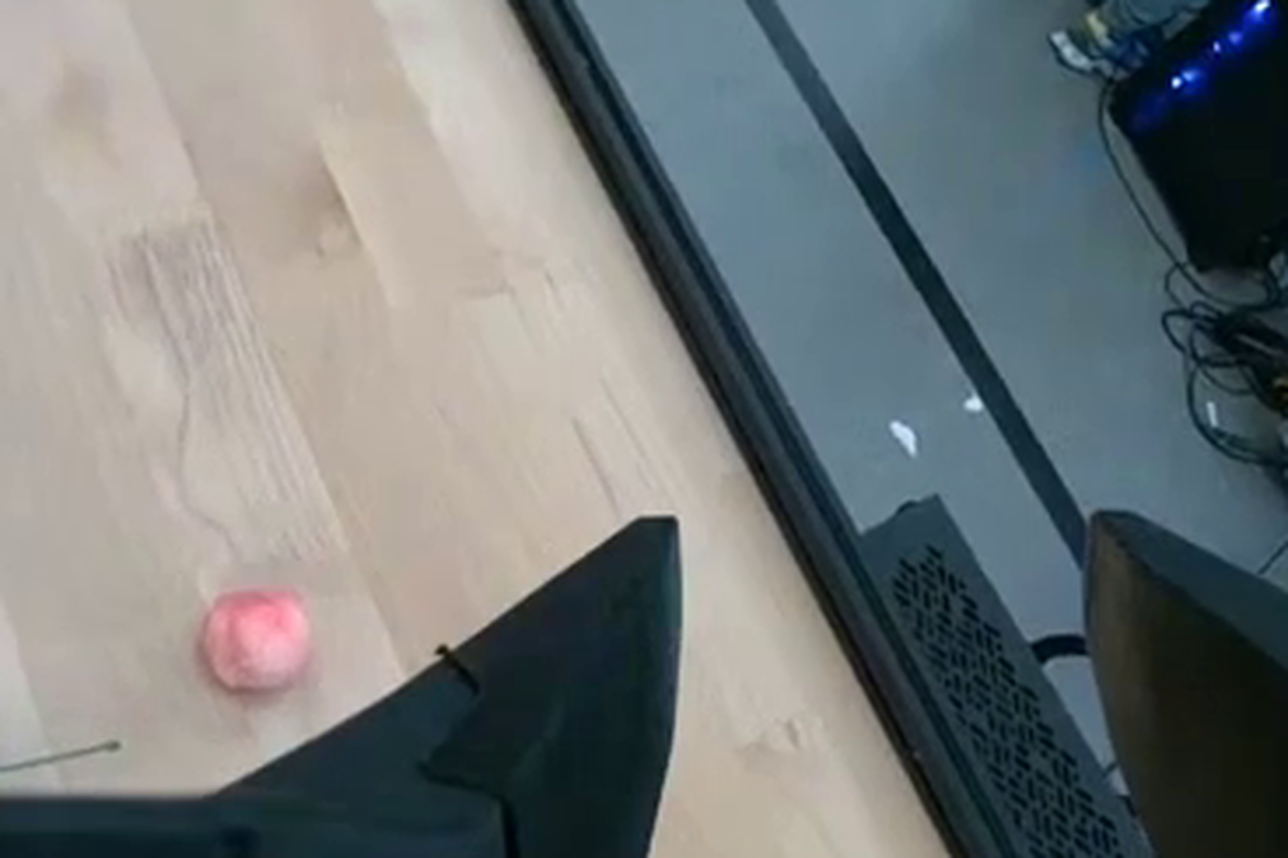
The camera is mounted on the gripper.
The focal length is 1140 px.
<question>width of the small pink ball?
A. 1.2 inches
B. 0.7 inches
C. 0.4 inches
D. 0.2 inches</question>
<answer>A</answer>
